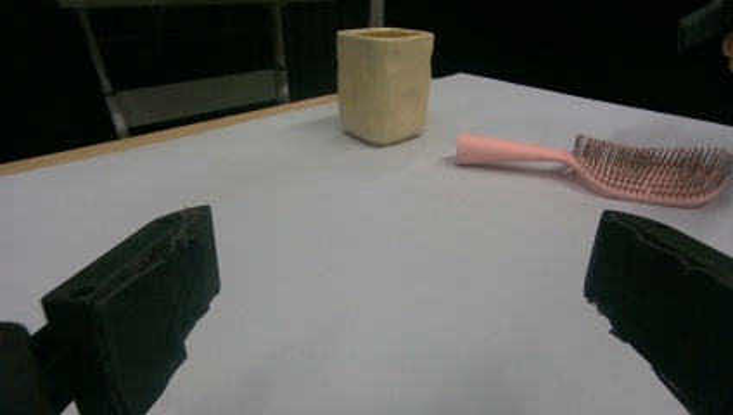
Relative to the pink handle, is the camera's pointing error a rightward one? Answer: No
Counting objects from the left edge of the photo, would the hairbrush be counted before the pink handle? Answer: No
If someone looked at this image through the back of the sheet, on which side of the hairbrush would they see the cup, left or right? Answer: Right
